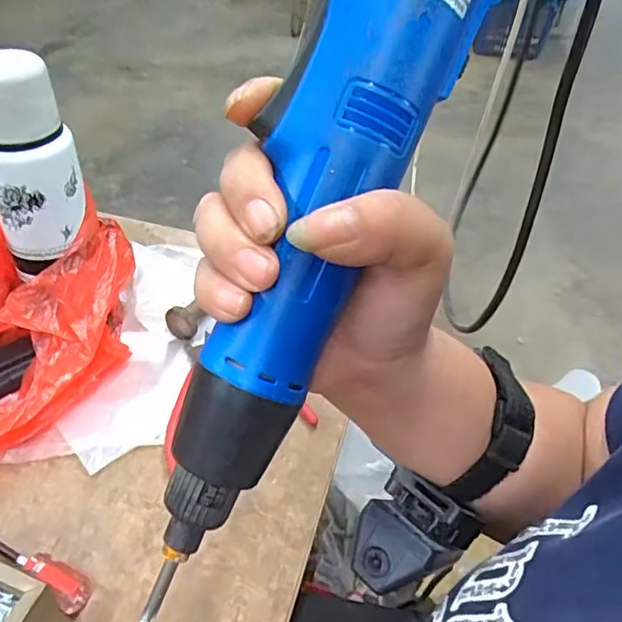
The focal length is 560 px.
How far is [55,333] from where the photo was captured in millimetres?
456

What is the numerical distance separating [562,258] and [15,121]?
173.4 centimetres

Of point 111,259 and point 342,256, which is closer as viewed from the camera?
point 342,256

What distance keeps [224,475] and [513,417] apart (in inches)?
5.23

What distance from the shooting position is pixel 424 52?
0.541 ft

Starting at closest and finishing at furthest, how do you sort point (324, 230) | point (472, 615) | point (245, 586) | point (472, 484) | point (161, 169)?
1. point (324, 230)
2. point (472, 615)
3. point (472, 484)
4. point (245, 586)
5. point (161, 169)

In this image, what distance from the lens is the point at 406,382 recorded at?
0.689ft

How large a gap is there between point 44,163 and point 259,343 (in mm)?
323

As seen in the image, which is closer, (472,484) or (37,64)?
(472,484)

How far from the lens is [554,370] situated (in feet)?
5.162

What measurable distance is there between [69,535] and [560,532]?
1.076 ft

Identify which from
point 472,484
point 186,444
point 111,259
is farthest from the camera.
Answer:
point 111,259

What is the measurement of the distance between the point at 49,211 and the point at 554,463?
1.279 feet

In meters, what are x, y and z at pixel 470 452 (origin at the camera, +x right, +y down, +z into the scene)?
(0.066, 0.058, 0.242)

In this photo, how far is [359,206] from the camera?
6.25 inches

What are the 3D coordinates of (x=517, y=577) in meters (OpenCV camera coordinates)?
(0.072, 0.092, 0.205)

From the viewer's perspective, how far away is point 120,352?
50.0 centimetres

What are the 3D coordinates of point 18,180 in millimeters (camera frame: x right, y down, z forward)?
(-221, -99, 406)

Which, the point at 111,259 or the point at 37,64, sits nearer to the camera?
the point at 37,64

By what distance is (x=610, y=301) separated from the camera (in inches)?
71.27

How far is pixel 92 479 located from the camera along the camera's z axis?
0.427 meters

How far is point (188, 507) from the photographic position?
7.20 inches

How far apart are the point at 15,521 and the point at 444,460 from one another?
0.327m
